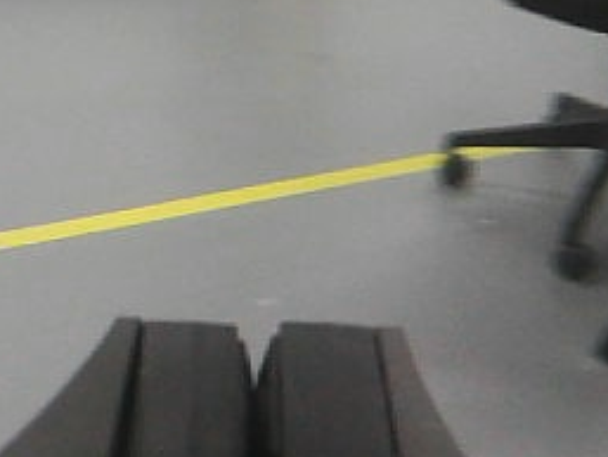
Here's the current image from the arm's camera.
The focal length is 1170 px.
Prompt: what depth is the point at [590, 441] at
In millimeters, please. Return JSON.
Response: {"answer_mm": 1633}

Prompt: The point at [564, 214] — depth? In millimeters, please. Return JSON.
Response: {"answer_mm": 2257}

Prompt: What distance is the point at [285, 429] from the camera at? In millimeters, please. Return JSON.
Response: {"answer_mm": 100}

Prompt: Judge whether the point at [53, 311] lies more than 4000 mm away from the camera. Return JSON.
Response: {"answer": false}

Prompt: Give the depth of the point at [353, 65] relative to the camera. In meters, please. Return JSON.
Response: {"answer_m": 2.909}

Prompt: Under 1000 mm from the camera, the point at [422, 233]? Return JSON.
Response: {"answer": false}

